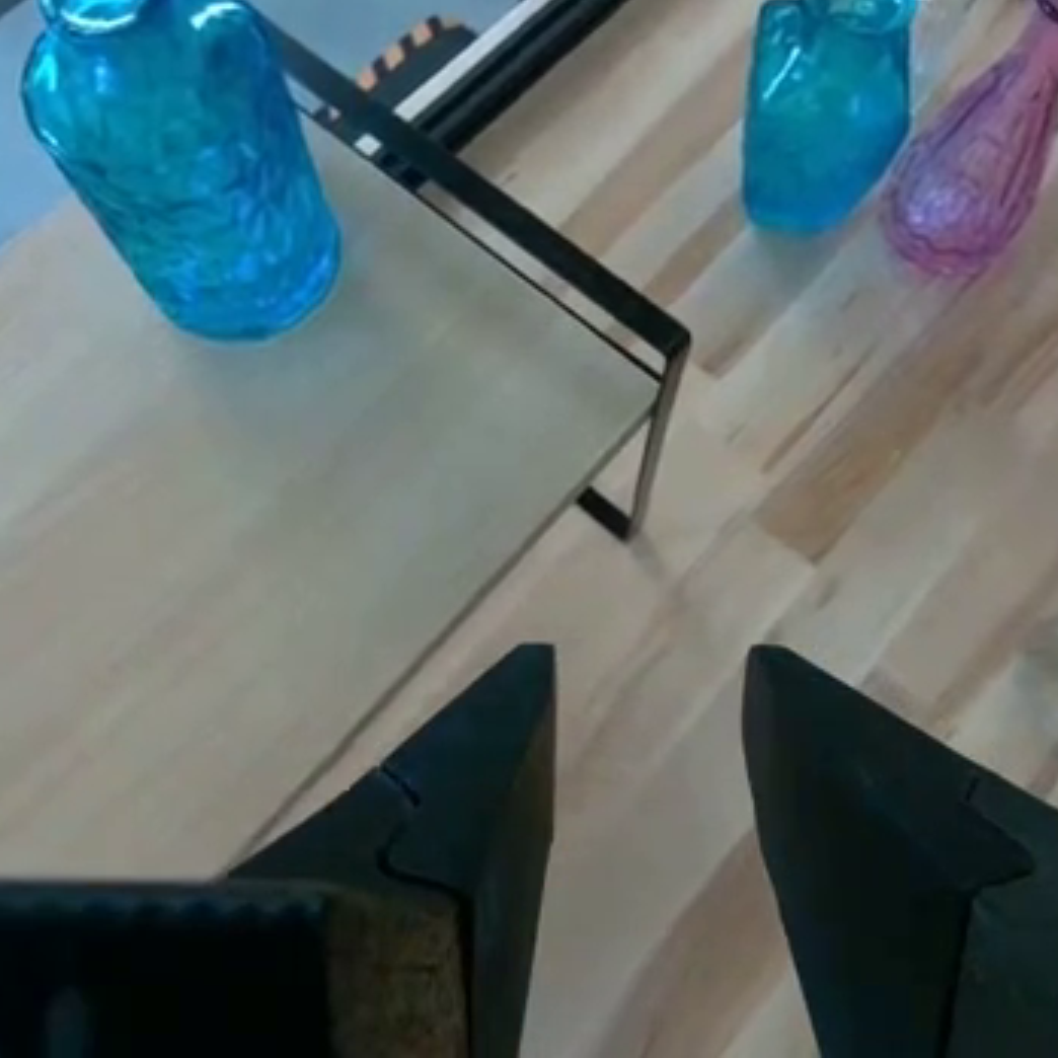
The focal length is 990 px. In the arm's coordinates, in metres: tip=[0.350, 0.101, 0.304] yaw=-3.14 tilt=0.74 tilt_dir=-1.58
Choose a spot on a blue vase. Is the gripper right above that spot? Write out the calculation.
Blue vase: pixel (153, 80)
Going straight down, the gripper lands at: (594, 862)
Gap right in the picture ≈ -0.112 m
Gap up in the picture ≈ 0.164 m
Picture right, in the arm's axes = (cos(yaw), sin(yaw)) = (cos(-3.14), sin(-3.14)) = (-1.000, -0.002)
Picture up, in the arm's axes = (-sin(yaw), cos(yaw)) = (0.002, -1.000)
Move = gap right × picture right + gap up × picture up = -0.112 × (-1.000, -0.002) + 0.164 × (0.002, -1.000) = (0.112, -0.164) m
Goal = tip + move = (0.350, 0.101) + (0.112, -0.164) = (0.462, -0.063) m
Distance to move = √(0.112² + (-0.164)²) = 0.199 m
Lined up (within 0.02 m)? 0.199 ≥ 0.02, so no
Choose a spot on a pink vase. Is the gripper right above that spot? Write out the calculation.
Pink vase: pixel (965, 186)
Going straight down, the gripper lands at: (594, 862)
Gap right in the picture ≈ 0.171 m
Gap up in the picture ≈ 0.292 m
Picture right, in the arm's axes = (cos(yaw), sin(yaw)) = (cos(-3.14), sin(-3.14)) = (-1.000, -0.002)
Picture up, in the arm's axes = (-sin(yaw), cos(yaw)) = (0.002, -1.000)
Move = gap right × picture right + gap up × picture up = 0.171 × (-1.000, -0.002) + 0.292 × (0.002, -1.000) = (-0.170, -0.292) m
Goal = tip + move = (0.350, 0.101) + (-0.170, -0.292) = (0.180, -0.191) m
Distance to move = √((-0.170)² + (-0.292)²) = 0.338 m
Lined up (within 0.02 m)? 0.338 ≥ 0.02, so no
